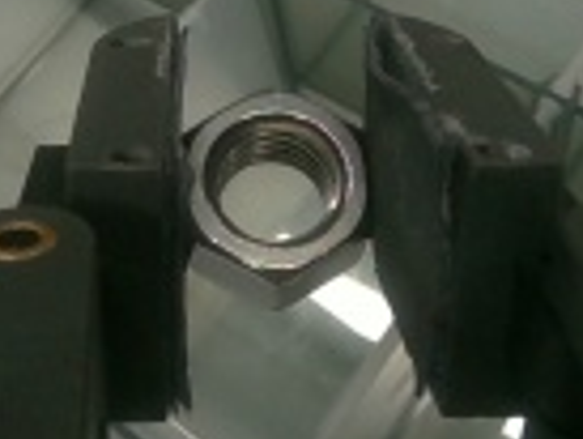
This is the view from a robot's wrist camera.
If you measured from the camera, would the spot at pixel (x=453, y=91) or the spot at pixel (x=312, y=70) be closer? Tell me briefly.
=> Pretty sure it's the spot at pixel (x=453, y=91).
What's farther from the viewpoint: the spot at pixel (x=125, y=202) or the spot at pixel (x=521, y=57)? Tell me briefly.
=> The spot at pixel (x=521, y=57) is farther.
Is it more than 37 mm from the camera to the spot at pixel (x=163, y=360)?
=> yes
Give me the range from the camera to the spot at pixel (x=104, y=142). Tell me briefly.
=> 80 mm, roughly.
